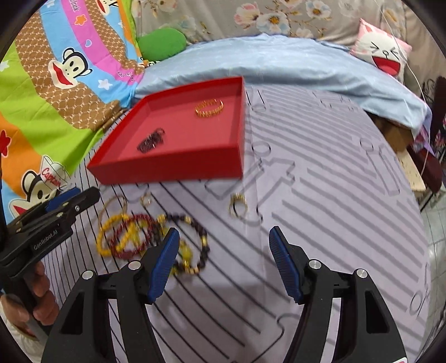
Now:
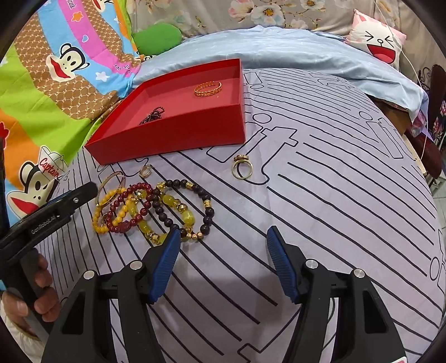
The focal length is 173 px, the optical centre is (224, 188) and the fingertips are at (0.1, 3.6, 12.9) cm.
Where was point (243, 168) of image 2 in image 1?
[239, 207]
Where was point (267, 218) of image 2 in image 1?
[260, 258]
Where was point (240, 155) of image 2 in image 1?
[237, 193]
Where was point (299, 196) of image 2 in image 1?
[290, 237]
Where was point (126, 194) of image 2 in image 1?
[128, 222]
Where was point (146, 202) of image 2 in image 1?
[147, 234]
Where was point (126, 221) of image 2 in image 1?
[129, 250]
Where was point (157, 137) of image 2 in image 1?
[158, 168]
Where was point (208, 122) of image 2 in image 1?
[207, 159]
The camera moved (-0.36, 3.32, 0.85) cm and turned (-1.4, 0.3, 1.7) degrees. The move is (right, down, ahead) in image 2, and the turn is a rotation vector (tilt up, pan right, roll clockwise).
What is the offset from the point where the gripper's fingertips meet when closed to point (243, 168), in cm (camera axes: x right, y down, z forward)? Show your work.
Same point in image 1: (239, 207)
Lens distortion: small
Without the rotation = (239, 207) rotated by (1.4, -0.3, -1.7) degrees = (239, 202)
Disparity in y = 202 - 168 = 34 px
Pixels from centre = 202 - 188 = 14 px
Depth = (focal length · move down - pixels from centre · move ahead) / disparity = (173 · 3.32 - 14 · 0.85) / 34 = (574.36 - 11.9) / 34 = 562.46 / 34 = 16.5 cm
Right of the camera = (x - centre x) · depth / focal length = (243 - 224) · 16.5 / 173 = 1.8 cm
Down from the camera = (y - centre y) · depth / focal length = (168 - 188) · 16.5 / 173 = -1.9 cm
Offset = (right, down, depth) - fingertips = (1.8, -1.9, 16.5) - (0.1, 3.6, 12.9) = (1.7, -5.5, 3.6) cm
If I closed now, would that point be between the fingertips? no
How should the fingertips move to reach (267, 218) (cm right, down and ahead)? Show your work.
Same point in image 1: (260, 258)
Lens distortion: too large to triangulate
Estimated depth ≈ 13.7 cm
Right of the camera ≈ 3.6 cm
Down from the camera ≈ 2.5 cm
Offset = (right, down, depth) - fingertips = (3.6, 2.5, 13.7) - (0.1, 3.6, 12.9) = (3.5, -1.1, 0.8) cm
If I closed now, would that point be between the fingertips? maybe
